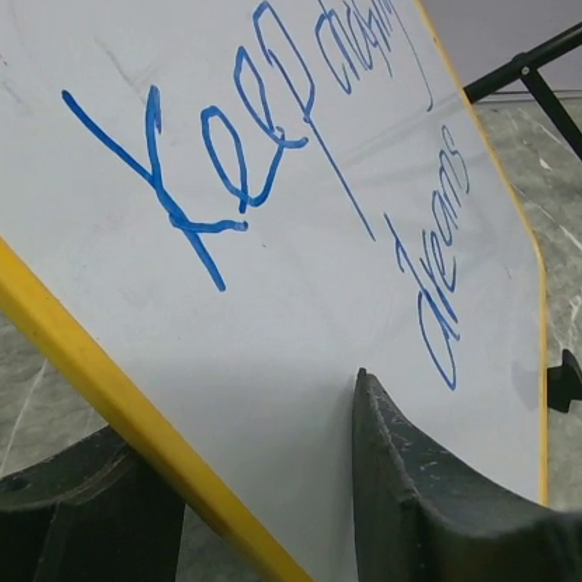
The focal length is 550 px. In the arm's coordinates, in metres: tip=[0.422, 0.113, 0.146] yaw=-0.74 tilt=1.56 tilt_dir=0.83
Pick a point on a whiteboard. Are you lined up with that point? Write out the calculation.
Whiteboard: at (232, 194)
Spot straight below the gripper: (272, 388)
Offset right in the image ≈ -0.014 m
Offset up in the image ≈ 0.027 m
Image right, in the arm's axes = (cos(yaw), sin(yaw)) = (cos(-0.74), sin(-0.74)) = (0.738, -0.674)
Image up, in the arm's axes = (-sin(yaw), cos(yaw)) = (0.674, 0.738)
Move = offset right × image right + offset up × image up = -0.014 × (0.738, -0.674) + 0.027 × (0.674, 0.738) = (0.008, 0.029) m
Target = tip + move = (0.422, 0.113) + (0.008, 0.029) = (0.430, 0.142) m
Length of the move = √(0.008² + 0.029²) = 0.030 m
Lined up (within 0.02 m)? 0.030 ≥ 0.02, so no
